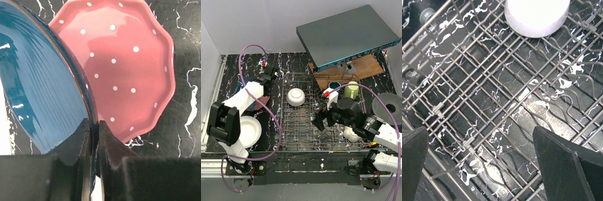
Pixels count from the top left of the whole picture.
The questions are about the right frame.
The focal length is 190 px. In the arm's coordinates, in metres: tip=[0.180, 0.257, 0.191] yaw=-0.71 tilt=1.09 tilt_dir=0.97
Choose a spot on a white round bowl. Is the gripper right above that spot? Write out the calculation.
White round bowl: pixel (537, 15)
Where the gripper would land: (503, 137)
Offset right in the image ≈ 0.063 m
Offset up in the image ≈ 0.182 m
Image right, in the arm's axes = (cos(yaw), sin(yaw)) = (cos(-0.71), sin(-0.71)) = (0.758, -0.652)
Image up, in the arm's axes = (-sin(yaw), cos(yaw)) = (0.652, 0.758)
Move = offset right · image right + offset up · image up = 0.063 · (0.758, -0.652) + 0.182 · (0.652, 0.758) = (0.166, 0.097) m
Target = tip + move = (0.180, 0.257) + (0.166, 0.097) = (0.346, 0.354) m
Distance to move = √(0.166² + 0.097²) = 0.192 m
Lined up (within 0.02 m)? 0.192 ≥ 0.02, so no
